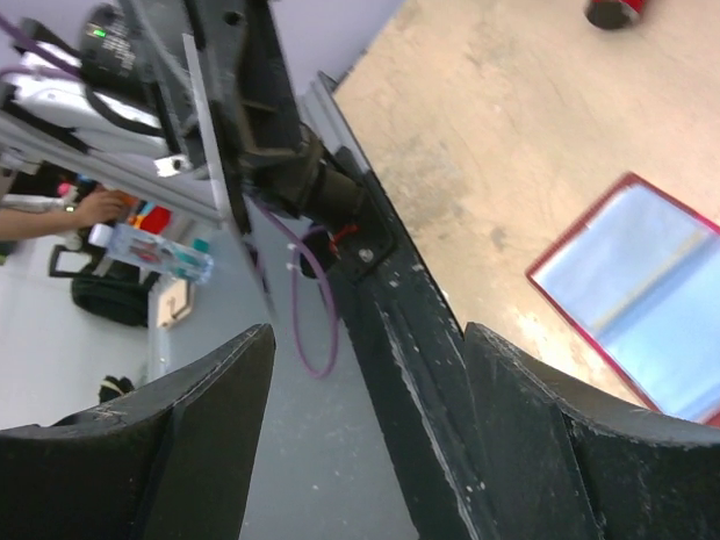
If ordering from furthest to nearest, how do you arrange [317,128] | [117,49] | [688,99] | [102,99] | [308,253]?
1. [317,128]
2. [308,253]
3. [102,99]
4. [688,99]
5. [117,49]

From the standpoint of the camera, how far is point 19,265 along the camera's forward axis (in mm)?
2644

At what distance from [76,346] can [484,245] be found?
108.99 inches

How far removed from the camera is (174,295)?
823mm

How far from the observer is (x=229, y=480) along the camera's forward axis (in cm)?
10.4

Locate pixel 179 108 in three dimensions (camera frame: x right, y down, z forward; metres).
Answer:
(-0.088, -0.079, 0.225)

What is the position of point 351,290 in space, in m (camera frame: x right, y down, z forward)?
(-0.009, 0.023, 0.496)

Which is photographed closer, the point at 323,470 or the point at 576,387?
the point at 576,387

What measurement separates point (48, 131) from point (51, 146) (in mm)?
142

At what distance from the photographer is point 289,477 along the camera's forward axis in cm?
47.3

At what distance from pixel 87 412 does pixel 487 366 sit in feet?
0.294

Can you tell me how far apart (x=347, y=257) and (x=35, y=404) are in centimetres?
241.2

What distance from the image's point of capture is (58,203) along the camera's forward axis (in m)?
1.290

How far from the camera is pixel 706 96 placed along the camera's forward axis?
11.70 inches

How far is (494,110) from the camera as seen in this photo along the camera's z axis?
43.4cm

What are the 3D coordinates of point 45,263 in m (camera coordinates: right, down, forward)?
(-1.890, -0.041, 2.762)

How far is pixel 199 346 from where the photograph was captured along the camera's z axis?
73.0 cm

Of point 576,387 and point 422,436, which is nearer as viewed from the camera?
point 576,387

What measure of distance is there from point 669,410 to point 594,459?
0.243 m

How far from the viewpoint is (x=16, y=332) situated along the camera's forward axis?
2386 millimetres

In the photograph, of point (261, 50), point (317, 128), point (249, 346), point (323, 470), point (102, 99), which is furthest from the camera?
point (317, 128)

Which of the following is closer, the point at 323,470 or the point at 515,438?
the point at 515,438

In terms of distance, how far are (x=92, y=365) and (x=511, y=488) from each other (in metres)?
2.906
